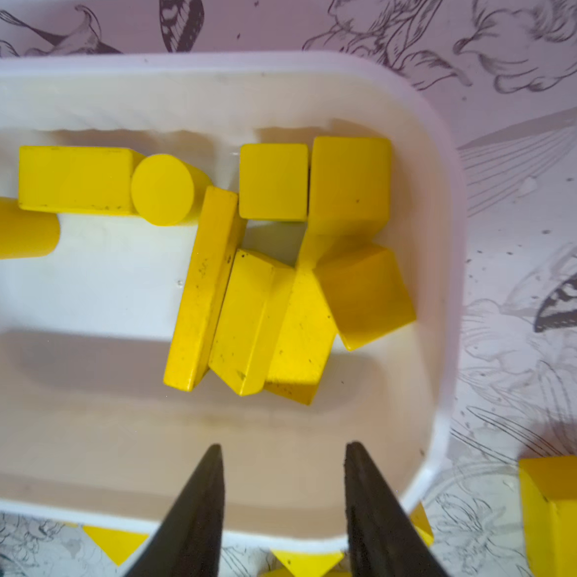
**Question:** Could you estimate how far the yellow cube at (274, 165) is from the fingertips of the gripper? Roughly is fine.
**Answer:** Approximately 0.11 meters.

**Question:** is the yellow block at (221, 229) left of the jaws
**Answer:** Yes.

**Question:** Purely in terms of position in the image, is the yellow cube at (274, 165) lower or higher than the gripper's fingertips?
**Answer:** Higher.

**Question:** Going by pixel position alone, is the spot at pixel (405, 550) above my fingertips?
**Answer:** No.

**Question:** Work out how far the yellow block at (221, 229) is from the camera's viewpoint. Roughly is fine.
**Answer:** Approximately 0.15 meters.

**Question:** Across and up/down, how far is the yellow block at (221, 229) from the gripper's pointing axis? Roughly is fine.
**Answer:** Left: 0.03 meters, up: 0.04 meters.

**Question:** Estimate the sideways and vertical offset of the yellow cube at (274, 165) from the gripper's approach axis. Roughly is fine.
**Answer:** Left: 0.01 meters, up: 0.06 meters.

